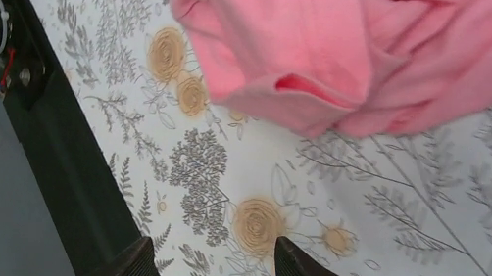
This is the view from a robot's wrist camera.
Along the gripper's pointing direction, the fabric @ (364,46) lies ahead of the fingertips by six centimetres.
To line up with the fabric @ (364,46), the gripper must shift right.
